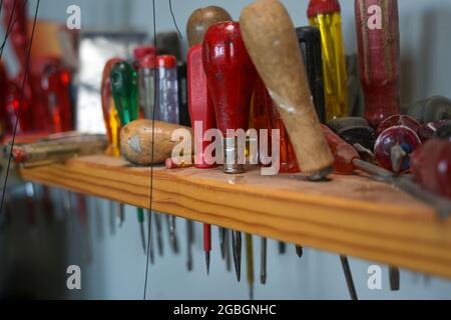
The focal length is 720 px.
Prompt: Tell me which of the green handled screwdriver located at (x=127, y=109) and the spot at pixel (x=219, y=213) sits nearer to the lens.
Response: The spot at pixel (x=219, y=213).

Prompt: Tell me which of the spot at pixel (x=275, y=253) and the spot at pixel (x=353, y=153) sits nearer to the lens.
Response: The spot at pixel (x=353, y=153).

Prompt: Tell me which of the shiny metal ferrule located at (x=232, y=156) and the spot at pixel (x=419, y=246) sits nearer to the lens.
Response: The spot at pixel (x=419, y=246).

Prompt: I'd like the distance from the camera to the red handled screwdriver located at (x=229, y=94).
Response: 53.5 centimeters.

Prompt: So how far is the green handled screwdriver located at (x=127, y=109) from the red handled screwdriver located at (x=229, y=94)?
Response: 18.5 centimeters.

